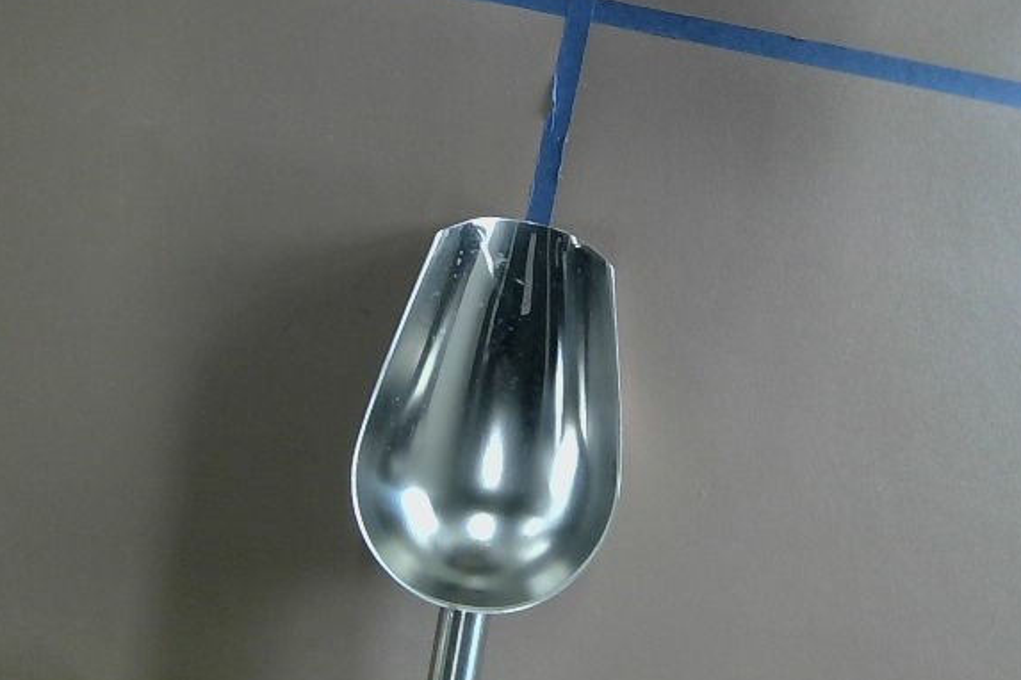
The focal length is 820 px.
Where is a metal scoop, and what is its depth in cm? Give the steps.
Position in the image: (487, 456)
Edges: (353, 484), (619, 484)
Size in pixels = 619 - 353 = 266 px
True size ≈ 9.9 cm
Depth = focal length * true size / size in pixels = 820 * 9.9 / 266 = 30.5 cm
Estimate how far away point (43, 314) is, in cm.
33.9
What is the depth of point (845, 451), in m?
0.347
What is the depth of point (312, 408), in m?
0.342
